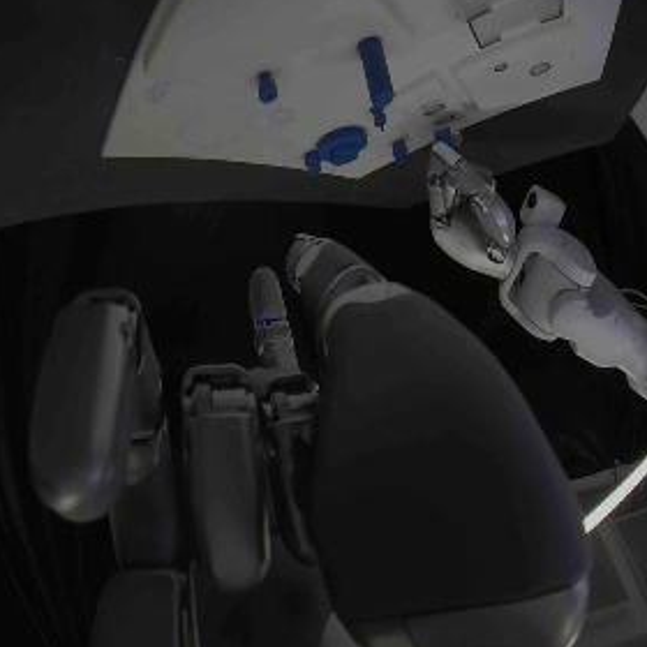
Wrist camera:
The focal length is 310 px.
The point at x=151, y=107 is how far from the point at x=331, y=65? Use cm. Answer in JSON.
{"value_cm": 13.6}
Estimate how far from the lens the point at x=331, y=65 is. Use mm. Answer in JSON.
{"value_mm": 193}
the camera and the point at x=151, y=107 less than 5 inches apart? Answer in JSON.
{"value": false}
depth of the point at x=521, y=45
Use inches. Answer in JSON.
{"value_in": 7.5}
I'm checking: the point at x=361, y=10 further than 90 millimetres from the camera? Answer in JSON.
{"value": true}
